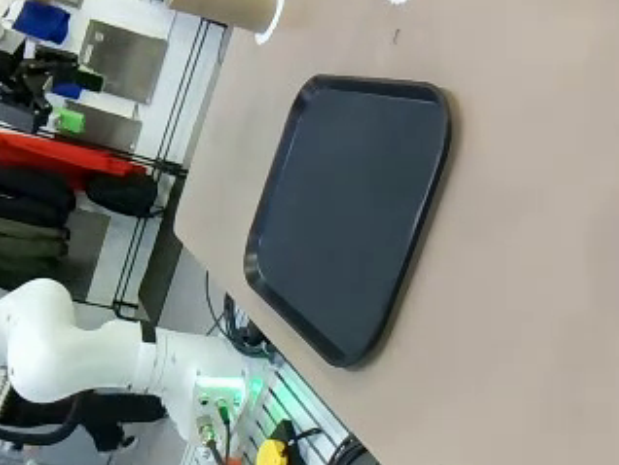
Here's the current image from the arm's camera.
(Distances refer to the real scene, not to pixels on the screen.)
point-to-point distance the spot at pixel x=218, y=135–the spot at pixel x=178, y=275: 315 centimeters
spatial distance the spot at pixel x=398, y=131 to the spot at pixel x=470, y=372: 25 centimeters
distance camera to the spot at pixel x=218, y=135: 113 centimeters
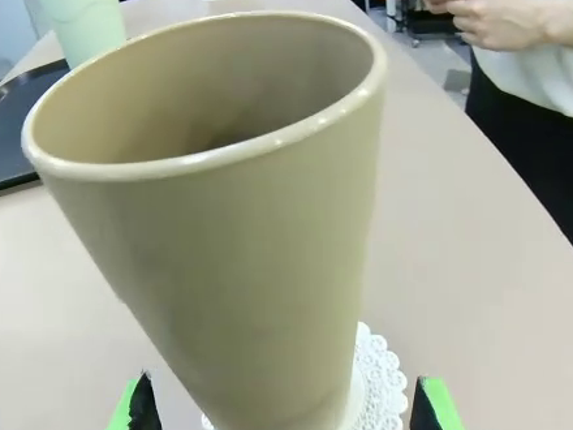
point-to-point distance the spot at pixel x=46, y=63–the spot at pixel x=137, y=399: 74 centimeters
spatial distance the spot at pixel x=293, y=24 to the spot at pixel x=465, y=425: 18 centimeters
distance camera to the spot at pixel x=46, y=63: 69 centimeters
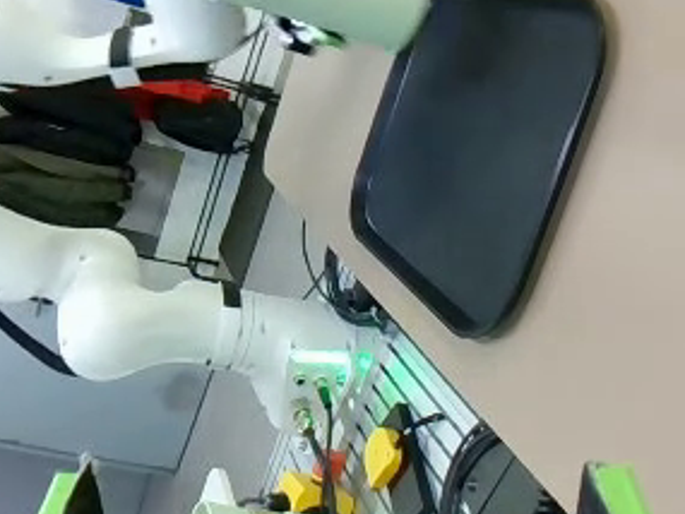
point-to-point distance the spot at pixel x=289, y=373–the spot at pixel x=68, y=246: 33 centimeters
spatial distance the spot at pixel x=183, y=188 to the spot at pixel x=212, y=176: 17 centimeters
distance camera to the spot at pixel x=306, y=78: 116 centimeters
